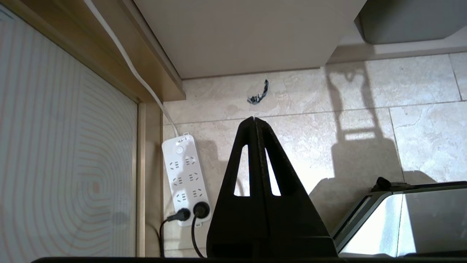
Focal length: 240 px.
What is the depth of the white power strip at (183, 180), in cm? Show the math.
True span ≈ 8.2 cm
Endpoints: (169, 184), (202, 175)
Apparent span = sqrt((202 - 169)^2 + (184 - 175)^2) = 34 px
Depth = focal length * true span / apparent span = 240 * 8.2 / 34 = 57.9 cm
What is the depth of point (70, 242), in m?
0.31
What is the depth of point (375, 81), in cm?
63.5
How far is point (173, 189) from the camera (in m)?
0.57
